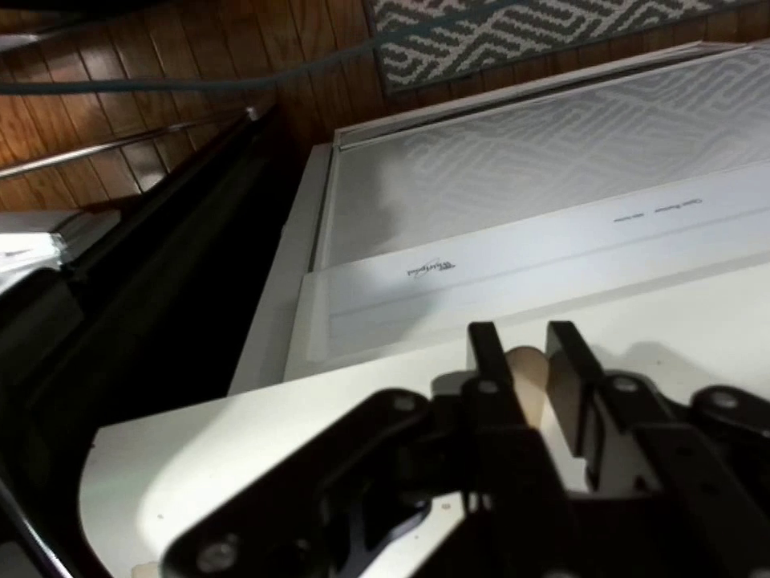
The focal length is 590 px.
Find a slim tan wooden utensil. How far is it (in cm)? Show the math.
Pixel: (530, 382)
Endpoints: (524, 346), (542, 422)
Size in the image = √((542 − 524)² + (422 − 346)²) = 78 px
Physical size ≈ 2.4 cm
Distance = focal length × physical size ÷ size in the image = 590 × 2.4 ÷ 78 = 18.2 cm
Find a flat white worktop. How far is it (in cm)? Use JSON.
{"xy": [238, 441], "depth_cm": 19.8}
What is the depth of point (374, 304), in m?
0.332
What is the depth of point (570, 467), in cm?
20.5
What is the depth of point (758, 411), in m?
0.116
